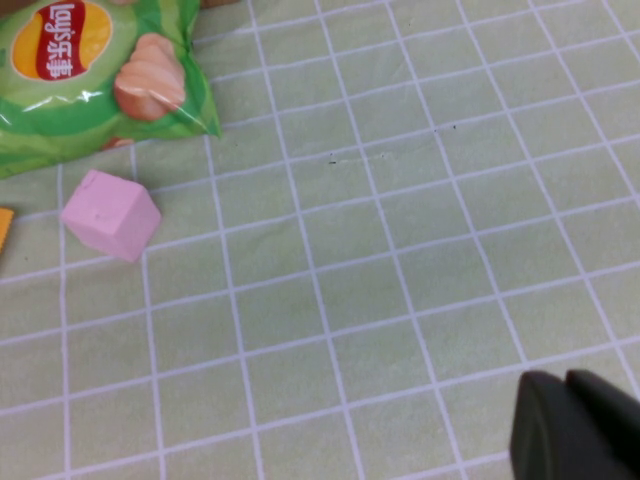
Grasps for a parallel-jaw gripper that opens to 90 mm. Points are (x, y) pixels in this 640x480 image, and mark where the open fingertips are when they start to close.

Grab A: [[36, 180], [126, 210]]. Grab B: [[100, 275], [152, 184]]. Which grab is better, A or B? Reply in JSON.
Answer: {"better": "B", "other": "finger_hits_object"}

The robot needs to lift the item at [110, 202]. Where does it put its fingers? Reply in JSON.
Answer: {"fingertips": [[98, 278], [139, 175]]}

